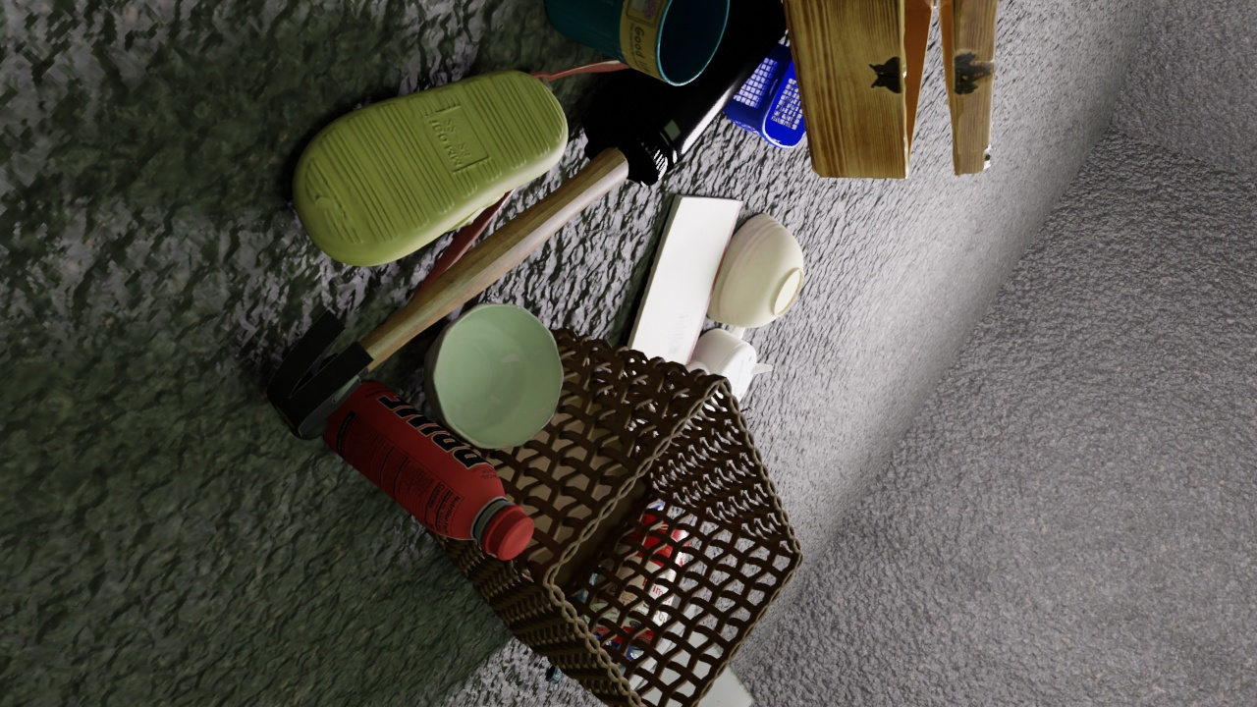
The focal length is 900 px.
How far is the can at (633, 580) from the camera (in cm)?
97.3
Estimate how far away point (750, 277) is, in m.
1.092
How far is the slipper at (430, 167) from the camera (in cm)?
58.5
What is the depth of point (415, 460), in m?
0.621
